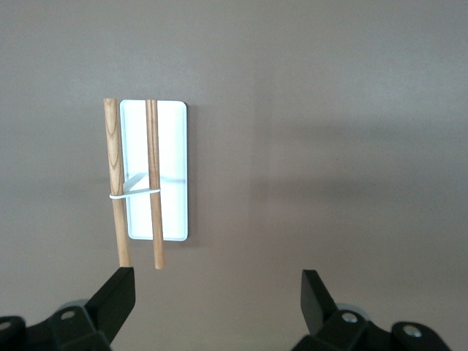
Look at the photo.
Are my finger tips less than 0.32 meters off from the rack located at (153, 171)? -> yes
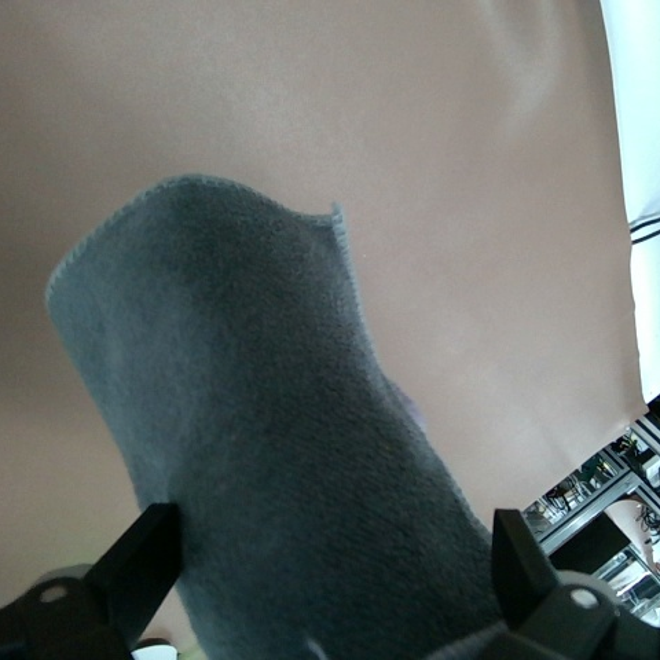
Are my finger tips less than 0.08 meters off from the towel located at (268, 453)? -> yes
